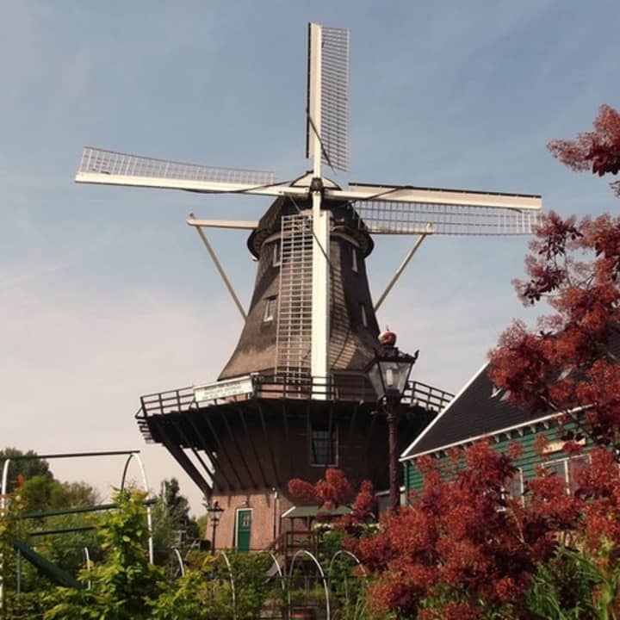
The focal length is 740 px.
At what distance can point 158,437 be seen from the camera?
26.5 metres

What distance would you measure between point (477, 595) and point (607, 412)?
1834 mm

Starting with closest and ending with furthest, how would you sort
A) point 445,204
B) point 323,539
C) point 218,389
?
point 323,539, point 218,389, point 445,204

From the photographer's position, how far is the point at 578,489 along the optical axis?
5227mm

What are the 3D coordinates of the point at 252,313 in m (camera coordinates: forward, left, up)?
(28.98, 2.25, -0.12)

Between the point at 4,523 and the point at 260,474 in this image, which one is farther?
the point at 260,474

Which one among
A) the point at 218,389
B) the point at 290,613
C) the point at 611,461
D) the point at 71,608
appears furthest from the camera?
the point at 218,389

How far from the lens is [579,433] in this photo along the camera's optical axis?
240 inches

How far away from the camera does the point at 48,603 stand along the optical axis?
7.52m

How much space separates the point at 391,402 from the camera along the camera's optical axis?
890 centimetres

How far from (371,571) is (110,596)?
2.97 m

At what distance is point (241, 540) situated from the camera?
24.8m

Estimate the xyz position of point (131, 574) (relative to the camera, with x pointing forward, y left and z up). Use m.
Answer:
(6.50, 1.57, -2.33)

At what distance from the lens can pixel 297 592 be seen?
1655 centimetres

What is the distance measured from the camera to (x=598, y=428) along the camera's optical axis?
5.54 meters

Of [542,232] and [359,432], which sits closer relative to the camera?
[542,232]

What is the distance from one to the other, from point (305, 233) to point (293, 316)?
3349 millimetres

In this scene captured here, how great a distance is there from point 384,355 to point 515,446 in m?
2.98

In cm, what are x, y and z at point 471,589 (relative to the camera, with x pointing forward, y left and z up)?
(542, -118, -205)

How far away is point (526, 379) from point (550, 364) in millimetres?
221

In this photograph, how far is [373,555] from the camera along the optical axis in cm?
781

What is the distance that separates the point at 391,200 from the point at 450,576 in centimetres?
2509

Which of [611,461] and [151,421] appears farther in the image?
[151,421]
